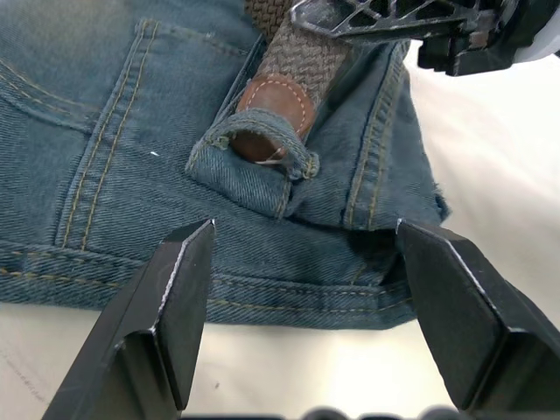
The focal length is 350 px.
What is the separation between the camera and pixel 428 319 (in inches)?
3.19

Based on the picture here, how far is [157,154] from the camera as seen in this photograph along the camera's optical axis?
0.14 meters

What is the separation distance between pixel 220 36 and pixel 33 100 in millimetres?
105

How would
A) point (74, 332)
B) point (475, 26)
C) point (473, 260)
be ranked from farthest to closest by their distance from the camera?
point (475, 26) > point (74, 332) > point (473, 260)

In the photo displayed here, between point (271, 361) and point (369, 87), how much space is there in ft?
0.46

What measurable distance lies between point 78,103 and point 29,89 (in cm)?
1.8

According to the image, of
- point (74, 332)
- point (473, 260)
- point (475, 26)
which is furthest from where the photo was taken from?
point (475, 26)

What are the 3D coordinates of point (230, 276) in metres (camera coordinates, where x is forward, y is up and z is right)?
(0.121, -0.024, -0.017)

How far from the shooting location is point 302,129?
144 millimetres

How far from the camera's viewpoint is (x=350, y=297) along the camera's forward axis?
133mm

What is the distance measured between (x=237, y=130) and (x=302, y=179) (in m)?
0.03

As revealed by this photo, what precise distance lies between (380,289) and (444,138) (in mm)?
159

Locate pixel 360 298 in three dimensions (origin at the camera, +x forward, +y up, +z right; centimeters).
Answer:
(13.4, -3.5, 3.1)

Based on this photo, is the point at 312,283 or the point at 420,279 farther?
the point at 312,283

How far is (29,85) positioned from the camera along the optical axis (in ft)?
0.45

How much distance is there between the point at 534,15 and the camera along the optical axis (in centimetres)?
13.2

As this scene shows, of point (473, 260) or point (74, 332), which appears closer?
point (473, 260)

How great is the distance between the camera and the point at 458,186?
217 millimetres

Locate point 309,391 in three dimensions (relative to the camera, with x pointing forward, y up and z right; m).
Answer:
(0.114, -0.060, 0.010)

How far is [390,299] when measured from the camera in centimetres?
13.4

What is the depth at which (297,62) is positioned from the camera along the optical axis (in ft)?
0.47

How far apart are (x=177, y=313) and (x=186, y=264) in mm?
10

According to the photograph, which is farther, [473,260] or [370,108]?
[370,108]
